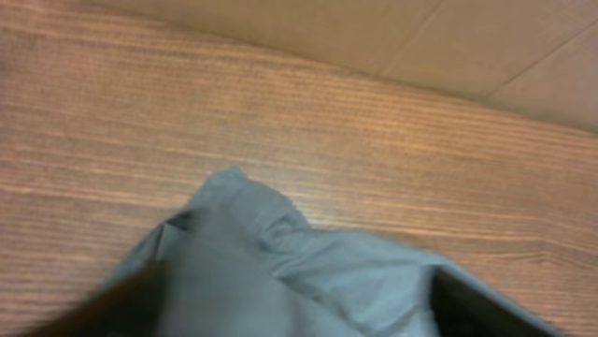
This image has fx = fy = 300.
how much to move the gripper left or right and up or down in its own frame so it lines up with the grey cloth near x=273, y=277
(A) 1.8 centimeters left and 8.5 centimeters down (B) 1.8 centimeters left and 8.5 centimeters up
A
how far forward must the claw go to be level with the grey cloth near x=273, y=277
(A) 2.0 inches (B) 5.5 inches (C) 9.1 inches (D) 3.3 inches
D
